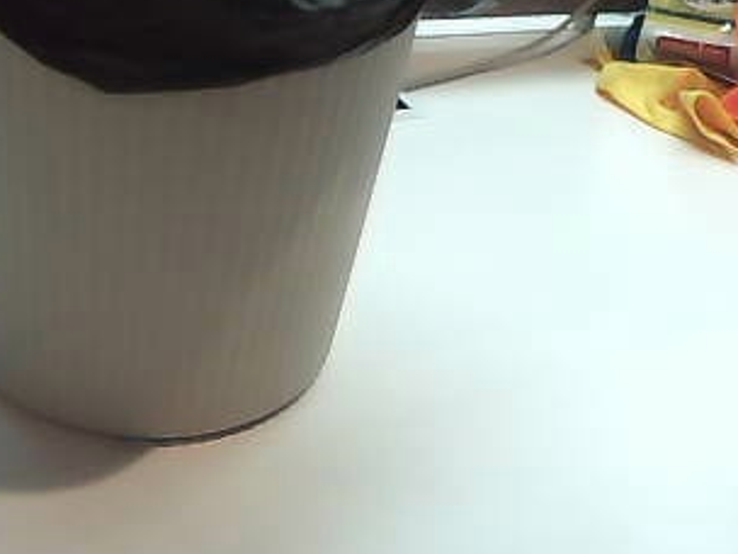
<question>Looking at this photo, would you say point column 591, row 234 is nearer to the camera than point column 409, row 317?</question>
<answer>No</answer>
